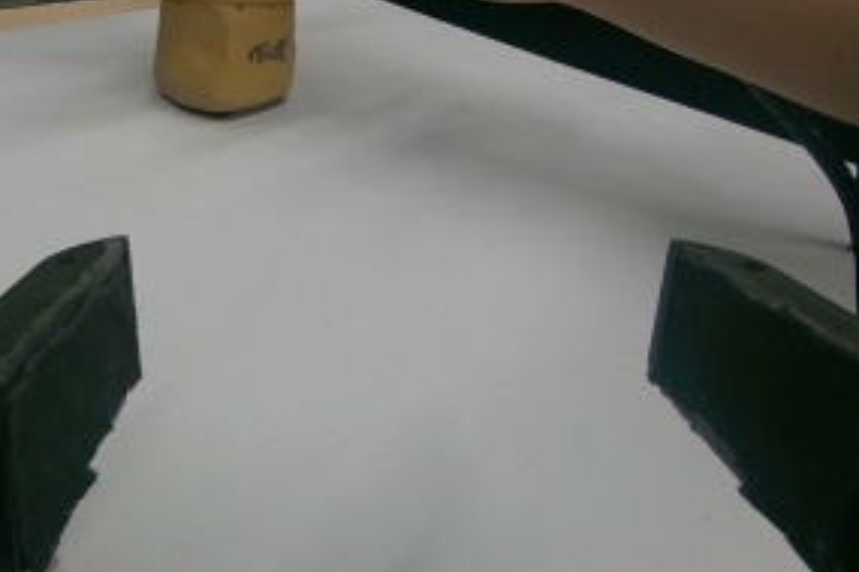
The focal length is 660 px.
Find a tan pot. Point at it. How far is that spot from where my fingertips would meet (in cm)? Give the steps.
Where the fingertips would meet: pixel (393, 275), depth: about 11.4 cm
Tan pot: pixel (224, 37), depth: about 34.6 cm
Ahead = object depth - fingertip depth = 34.6 - 11.4 = 23.2 cm
Right of the fingertips: about -7.0 cm
Down from the fingertips: about -11.1 cm
Distance = sqrt(ahead^2 + right^2 + down^2) = sqrt(23.2^2 + (-7.0)^2 + (-11.1)^2) = 26.7 cm
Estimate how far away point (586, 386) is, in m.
0.24
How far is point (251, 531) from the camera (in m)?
0.17
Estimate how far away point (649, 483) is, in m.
0.21
